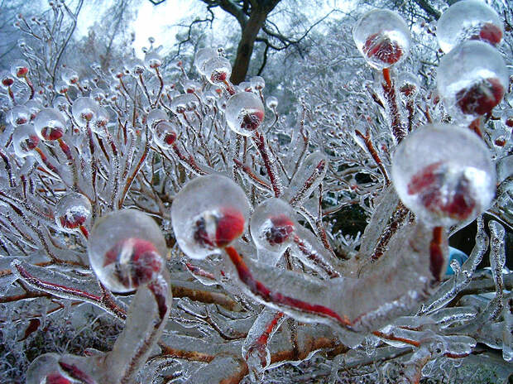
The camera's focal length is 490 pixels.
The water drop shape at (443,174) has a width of 19 mm.
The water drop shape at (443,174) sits 95 mm from the camera.
